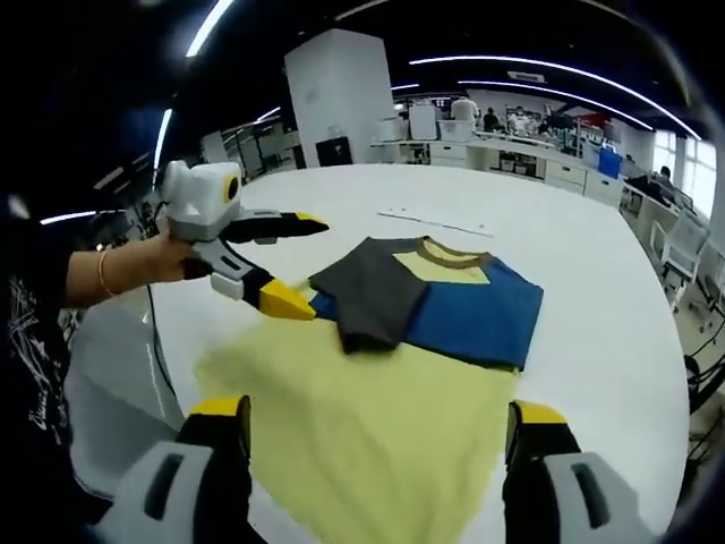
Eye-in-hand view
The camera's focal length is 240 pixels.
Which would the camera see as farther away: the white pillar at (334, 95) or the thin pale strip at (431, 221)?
white pillar
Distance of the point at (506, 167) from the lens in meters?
3.61
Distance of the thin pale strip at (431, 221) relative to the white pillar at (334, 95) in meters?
2.82
